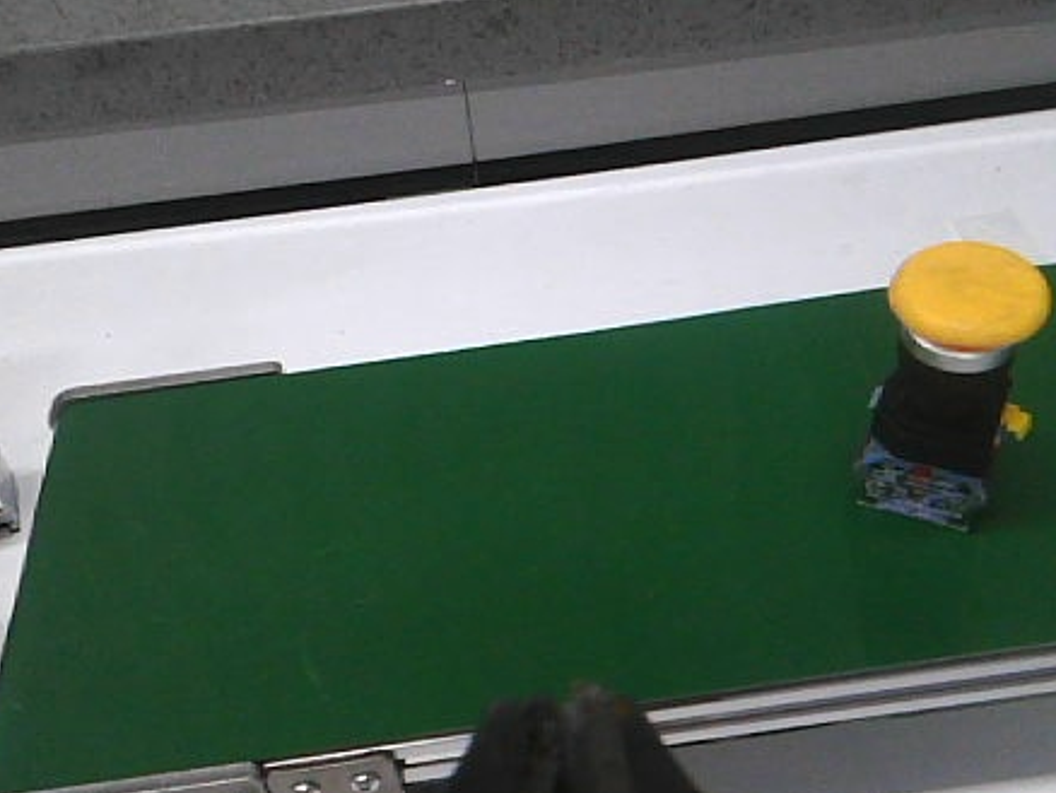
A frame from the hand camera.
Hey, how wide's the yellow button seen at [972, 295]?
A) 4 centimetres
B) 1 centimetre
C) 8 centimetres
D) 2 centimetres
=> A) 4 centimetres
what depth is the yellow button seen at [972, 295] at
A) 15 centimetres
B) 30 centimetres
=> B) 30 centimetres
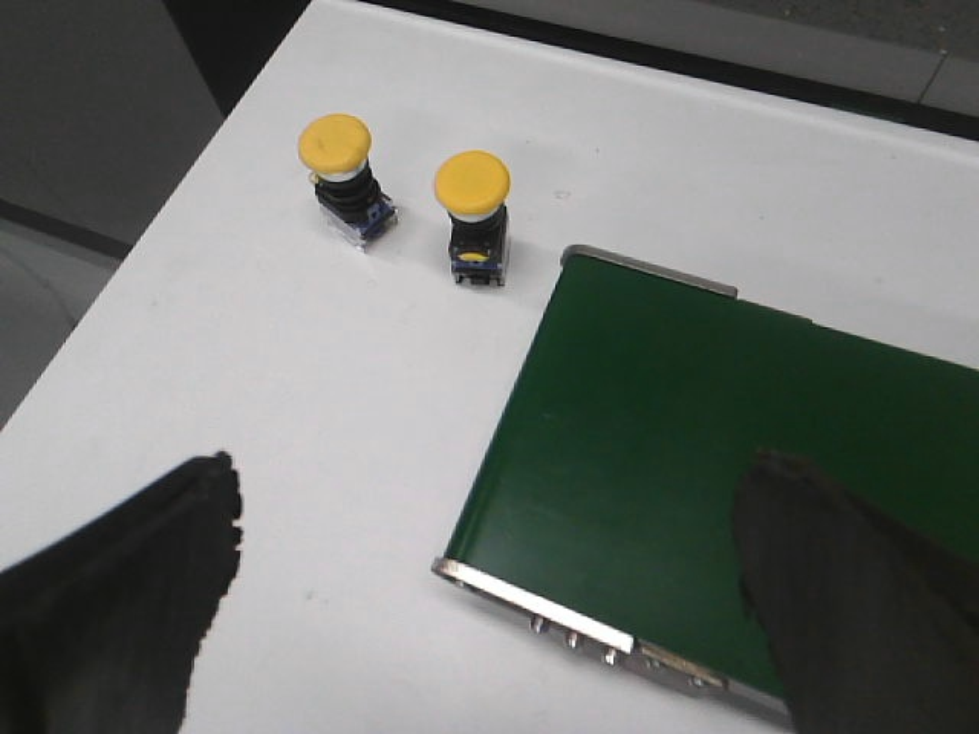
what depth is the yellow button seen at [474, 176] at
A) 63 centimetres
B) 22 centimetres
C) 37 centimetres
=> C) 37 centimetres
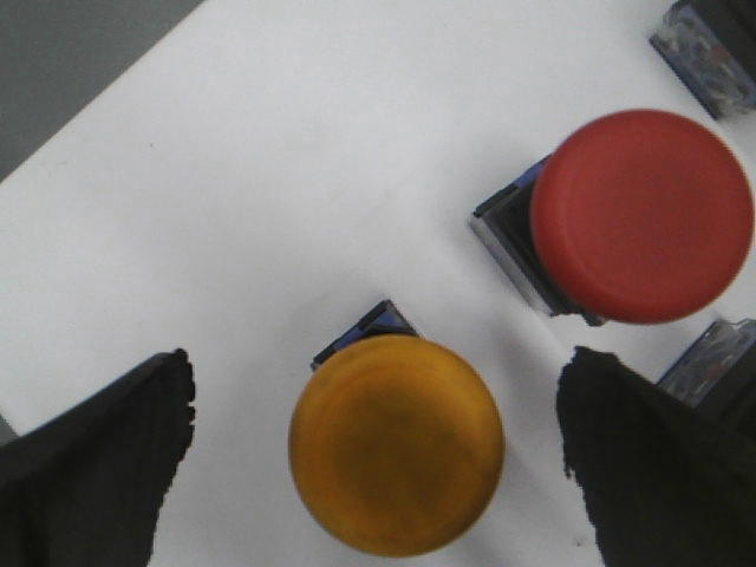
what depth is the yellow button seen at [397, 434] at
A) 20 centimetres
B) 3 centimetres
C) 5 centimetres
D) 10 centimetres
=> D) 10 centimetres
